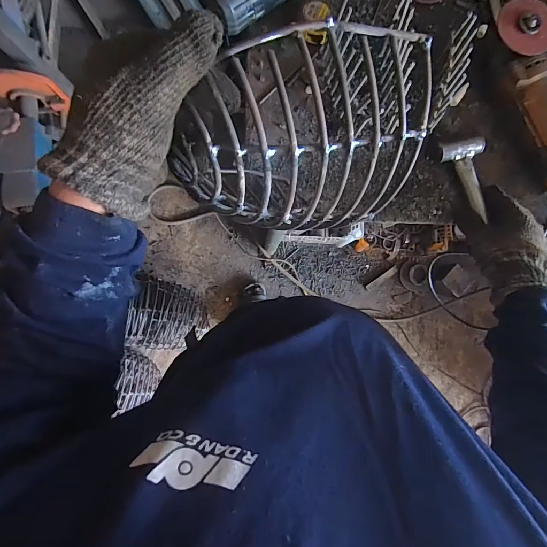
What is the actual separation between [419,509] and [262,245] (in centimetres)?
110.9

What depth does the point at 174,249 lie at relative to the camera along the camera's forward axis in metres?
1.341

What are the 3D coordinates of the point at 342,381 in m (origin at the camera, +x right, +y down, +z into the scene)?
(0.056, 0.085, 0.268)

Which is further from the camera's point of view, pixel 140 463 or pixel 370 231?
pixel 370 231

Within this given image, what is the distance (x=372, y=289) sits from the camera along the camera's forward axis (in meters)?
1.360

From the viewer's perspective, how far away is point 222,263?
134.5 cm

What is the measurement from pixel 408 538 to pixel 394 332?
1262mm

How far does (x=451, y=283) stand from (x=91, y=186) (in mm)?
1315

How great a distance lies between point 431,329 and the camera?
1350 millimetres

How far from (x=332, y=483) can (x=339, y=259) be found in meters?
1.192

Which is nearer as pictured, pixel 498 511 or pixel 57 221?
pixel 498 511

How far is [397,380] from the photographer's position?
278mm

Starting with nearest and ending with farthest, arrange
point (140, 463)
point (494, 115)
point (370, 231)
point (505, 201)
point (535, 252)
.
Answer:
point (140, 463)
point (535, 252)
point (505, 201)
point (494, 115)
point (370, 231)

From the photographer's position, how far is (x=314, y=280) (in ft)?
4.414

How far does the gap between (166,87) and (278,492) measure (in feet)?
0.760

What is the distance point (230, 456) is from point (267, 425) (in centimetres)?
3.1

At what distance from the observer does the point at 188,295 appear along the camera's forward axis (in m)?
1.253

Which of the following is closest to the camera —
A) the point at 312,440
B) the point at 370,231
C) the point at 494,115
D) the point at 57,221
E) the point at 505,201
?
the point at 312,440

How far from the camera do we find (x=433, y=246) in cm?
128.5

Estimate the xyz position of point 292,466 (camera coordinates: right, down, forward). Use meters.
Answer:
(0.011, 0.101, 0.183)

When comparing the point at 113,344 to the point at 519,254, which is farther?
the point at 519,254

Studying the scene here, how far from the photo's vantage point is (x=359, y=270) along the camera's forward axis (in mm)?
1344

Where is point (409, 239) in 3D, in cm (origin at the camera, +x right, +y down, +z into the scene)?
(55.3, -13.8, 130.6)
